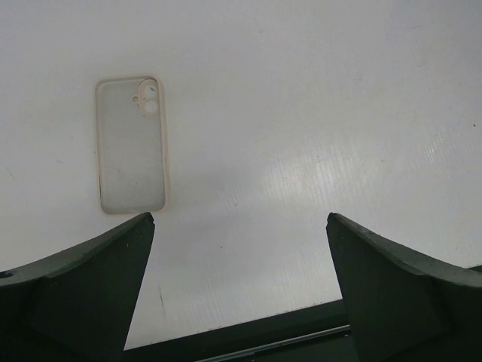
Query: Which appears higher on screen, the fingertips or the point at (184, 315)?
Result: the fingertips
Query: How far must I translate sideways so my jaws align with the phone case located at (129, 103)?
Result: left by 121 millimetres
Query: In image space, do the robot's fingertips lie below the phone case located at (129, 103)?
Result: yes
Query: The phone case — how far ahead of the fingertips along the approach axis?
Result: 190 millimetres
